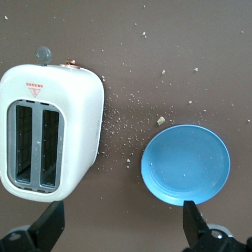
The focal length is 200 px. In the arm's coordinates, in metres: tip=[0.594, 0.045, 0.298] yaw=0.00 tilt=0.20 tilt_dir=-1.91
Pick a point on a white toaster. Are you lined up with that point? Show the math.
White toaster: pixel (49, 134)
Where the gripper would land: (141, 119)
Gap right in the image ≈ -0.148 m
Gap up in the image ≈ 0.006 m, after correcting for the viewing angle (in raw pixels, the point is below the landing spot)
Image right, in the arm's axes = (cos(yaw), sin(yaw)) = (cos(0.00), sin(0.00)) = (1.000, 0.000)
Image up, in the arm's axes = (-sin(yaw), cos(yaw)) = (0.000, 1.000)
Move = gap right · image right + gap up · image up = -0.148 · (1.000, 0.000) + 0.006 · (0.000, 1.000) = (-0.148, 0.006) m
New position = tip + move = (0.594, 0.045) + (-0.148, 0.006) = (0.446, 0.051) m
Length of the move = √((-0.148)² + 0.006²) = 0.148 m
Lined up (within 0.02 m)? 0.148 ≥ 0.02, so no
